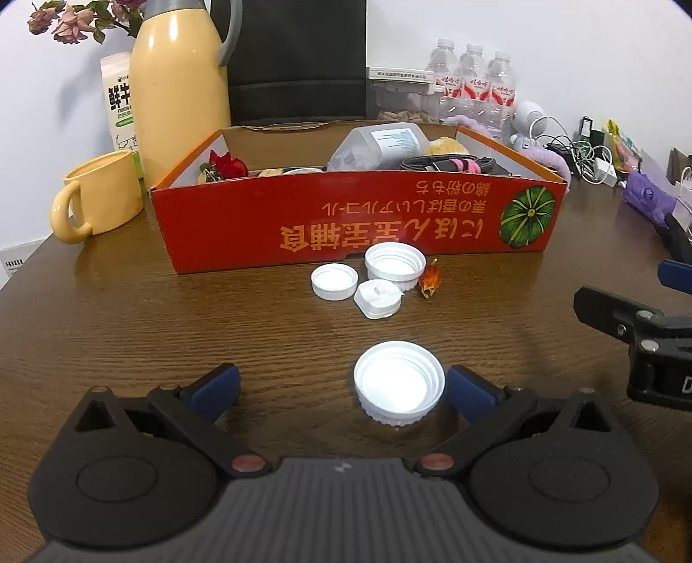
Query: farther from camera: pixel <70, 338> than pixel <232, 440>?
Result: yes
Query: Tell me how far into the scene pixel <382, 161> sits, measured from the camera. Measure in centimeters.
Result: around 26.9 centimeters
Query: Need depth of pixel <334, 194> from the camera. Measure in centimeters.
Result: around 20.2 centimeters
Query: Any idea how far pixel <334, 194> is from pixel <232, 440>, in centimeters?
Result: around 16.7 centimeters
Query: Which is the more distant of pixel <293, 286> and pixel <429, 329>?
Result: pixel <293, 286>
